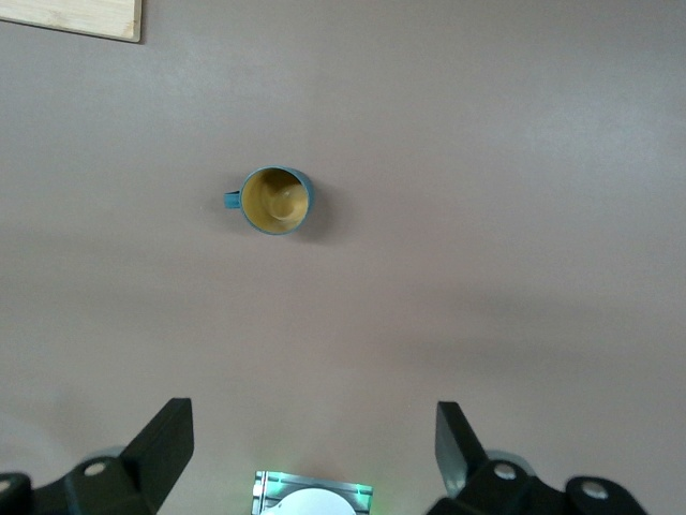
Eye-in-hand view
Would cropping away the right half of this picture keep the handle near 232,199 in view?
[A] no
[B] yes
B

After a vertical cut through the gripper's center, which piece, right or left, should I keep to hold on to the cup near 274,199?
[A] left
[B] right
A

If the gripper moved right, as seen from its wrist camera, would that carry it toward the cup near 274,199?
[A] yes
[B] no
B

